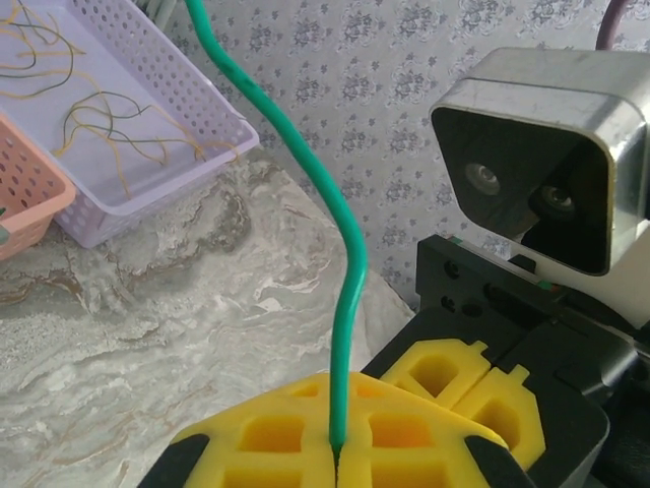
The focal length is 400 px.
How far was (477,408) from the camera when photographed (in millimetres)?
97

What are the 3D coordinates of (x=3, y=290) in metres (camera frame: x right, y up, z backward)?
(-0.272, -0.038, -0.328)

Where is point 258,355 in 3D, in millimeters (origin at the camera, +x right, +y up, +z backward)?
(-81, -126, -452)

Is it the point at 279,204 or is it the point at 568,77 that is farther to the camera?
the point at 279,204

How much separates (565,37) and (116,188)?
583 mm

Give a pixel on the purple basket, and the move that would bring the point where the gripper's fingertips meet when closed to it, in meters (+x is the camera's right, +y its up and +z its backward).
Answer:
(164, 187), offset (-0.164, 0.091, -0.296)

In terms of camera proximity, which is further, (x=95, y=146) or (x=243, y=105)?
(x=243, y=105)

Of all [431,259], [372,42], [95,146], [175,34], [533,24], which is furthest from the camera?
[175,34]

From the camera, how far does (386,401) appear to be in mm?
75

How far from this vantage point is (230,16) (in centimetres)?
67.0

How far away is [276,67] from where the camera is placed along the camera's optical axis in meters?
0.677

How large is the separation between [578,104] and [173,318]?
408 millimetres

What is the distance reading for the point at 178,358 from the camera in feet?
1.287

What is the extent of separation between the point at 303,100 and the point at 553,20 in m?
0.380

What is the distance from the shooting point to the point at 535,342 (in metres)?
0.107

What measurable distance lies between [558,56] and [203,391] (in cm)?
39.7

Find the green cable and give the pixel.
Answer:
(350, 276)

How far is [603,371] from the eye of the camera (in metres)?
0.097

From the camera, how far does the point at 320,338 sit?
0.527 metres
